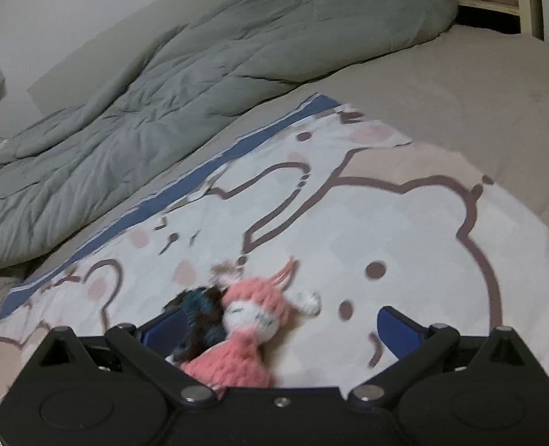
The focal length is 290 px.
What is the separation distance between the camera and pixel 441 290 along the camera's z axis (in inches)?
8.24

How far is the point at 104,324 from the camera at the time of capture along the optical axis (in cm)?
32.5

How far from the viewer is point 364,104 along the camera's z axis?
0.472 meters

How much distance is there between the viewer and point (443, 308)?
0.198m

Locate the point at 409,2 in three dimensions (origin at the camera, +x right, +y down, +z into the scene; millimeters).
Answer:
(373, -634, 594)

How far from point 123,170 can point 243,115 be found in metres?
0.290

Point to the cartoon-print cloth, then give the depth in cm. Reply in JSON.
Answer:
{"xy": [397, 238], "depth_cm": 25.9}

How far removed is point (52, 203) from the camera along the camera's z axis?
1.781 ft

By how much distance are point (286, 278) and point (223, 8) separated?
2.896ft

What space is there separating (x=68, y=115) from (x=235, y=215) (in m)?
0.861

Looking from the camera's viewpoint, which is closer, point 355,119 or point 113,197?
point 355,119

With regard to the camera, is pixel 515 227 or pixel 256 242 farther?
pixel 256 242

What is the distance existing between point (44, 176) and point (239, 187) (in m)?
0.594

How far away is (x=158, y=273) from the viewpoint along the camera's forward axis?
0.355m

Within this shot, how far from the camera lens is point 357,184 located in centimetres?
32.1

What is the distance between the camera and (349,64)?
2.052 ft

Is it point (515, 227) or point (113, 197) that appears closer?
point (515, 227)

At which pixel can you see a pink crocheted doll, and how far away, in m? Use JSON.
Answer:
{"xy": [246, 330], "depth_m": 0.211}

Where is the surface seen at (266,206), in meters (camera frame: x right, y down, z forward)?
(-0.010, -0.020, 0.362)
